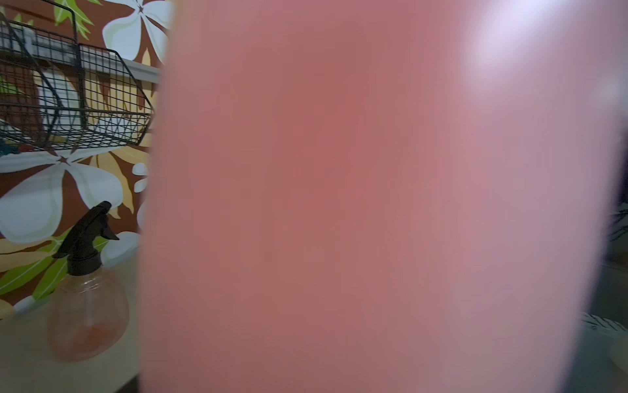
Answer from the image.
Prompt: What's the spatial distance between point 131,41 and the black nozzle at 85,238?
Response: Approximately 15.1 inches

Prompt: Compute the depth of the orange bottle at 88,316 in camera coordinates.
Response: Approximately 11.9 inches

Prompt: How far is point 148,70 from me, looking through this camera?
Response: Approximately 18.4 inches

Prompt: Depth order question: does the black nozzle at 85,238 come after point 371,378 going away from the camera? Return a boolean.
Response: True

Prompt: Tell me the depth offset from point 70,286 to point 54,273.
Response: Approximately 4.8 inches

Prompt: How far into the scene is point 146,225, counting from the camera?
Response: Approximately 2.6 inches

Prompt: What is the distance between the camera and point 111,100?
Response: Approximately 16.9 inches

